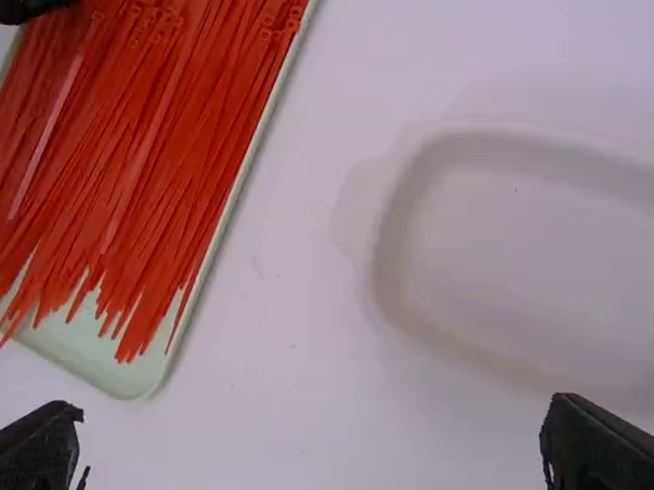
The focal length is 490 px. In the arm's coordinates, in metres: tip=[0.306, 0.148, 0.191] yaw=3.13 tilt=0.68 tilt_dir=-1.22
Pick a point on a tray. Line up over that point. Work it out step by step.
Tray: pixel (97, 360)
Going straight down, the gripper lands at: (416, 361)
Gap right in the image ≈ -0.237 m
Gap up in the image ≈ -0.001 m
Image right, in the arm's axes = (cos(yaw), sin(yaw)) = (cos(3.13), sin(3.13)) = (-1.000, 0.012)
Image up, in the arm's axes = (-sin(yaw), cos(yaw)) = (-0.012, -1.000)
Move = gap right × image right + gap up × image up = -0.237 × (-1.000, 0.012) + (-0.001) × (-0.012, -1.000) = (0.237, -0.002) m
Goal = tip + move = (0.306, 0.148) + (0.237, -0.002) = (0.543, 0.146) m
Distance to move = √(0.237² + (-0.002)²) = 0.237 m
Lined up already (within 0.02 m)? 0.237 ≥ 0.02, so no
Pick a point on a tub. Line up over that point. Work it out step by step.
Tub: pixel (410, 166)
Going straight down, the gripper lands at: (416, 361)
Gap right in the image ≈ 0.006 m
Gap up in the image ≈ 0.114 m
Image right, in the arm's axes = (cos(yaw), sin(yaw)) = (cos(3.13), sin(3.13)) = (-1.000, 0.012)
Image up, in the arm's axes = (-sin(yaw), cos(yaw)) = (-0.012, -1.000)
Move = gap right × image right + gap up × image up = 0.006 × (-1.000, 0.012) + 0.114 × (-0.012, -1.000) = (-0.007, -0.114) m
Goal = tip + move = (0.306, 0.148) + (-0.007, -0.114) = (0.299, 0.034) m
Distance to move = √((-0.007)² + (-0.114)²) = 0.114 m
Lined up already (within 0.02 m)? 0.114 ≥ 0.02, so no
